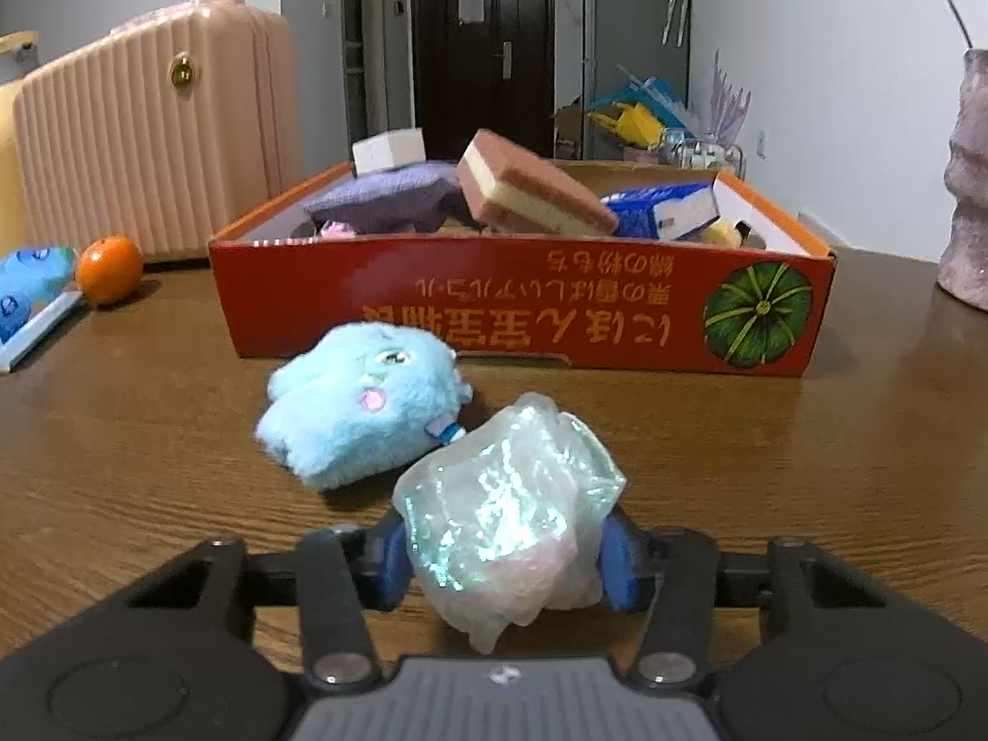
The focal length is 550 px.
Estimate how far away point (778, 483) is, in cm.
20.6
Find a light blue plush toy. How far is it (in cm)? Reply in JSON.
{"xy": [362, 405], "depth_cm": 19.9}
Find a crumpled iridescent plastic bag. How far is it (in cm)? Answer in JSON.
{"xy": [510, 516], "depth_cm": 11.8}
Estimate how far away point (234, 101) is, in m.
0.373
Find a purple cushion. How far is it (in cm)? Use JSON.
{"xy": [388, 201], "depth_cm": 29.0}
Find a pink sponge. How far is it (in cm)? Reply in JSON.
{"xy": [532, 197], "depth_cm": 26.0}
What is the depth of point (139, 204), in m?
0.405
